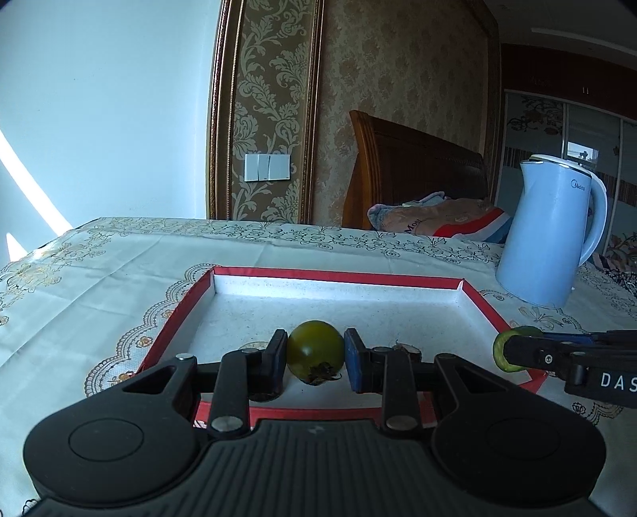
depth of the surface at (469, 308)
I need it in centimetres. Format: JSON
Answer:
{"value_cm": 33}
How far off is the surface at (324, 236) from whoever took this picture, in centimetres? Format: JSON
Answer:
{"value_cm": 58}
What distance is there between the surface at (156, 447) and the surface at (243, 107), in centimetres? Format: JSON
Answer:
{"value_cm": 95}
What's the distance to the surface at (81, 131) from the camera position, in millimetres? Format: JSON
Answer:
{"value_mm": 575}
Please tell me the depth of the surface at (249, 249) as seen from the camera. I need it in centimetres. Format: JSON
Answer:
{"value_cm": 49}
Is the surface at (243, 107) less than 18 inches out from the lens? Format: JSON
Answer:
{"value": false}
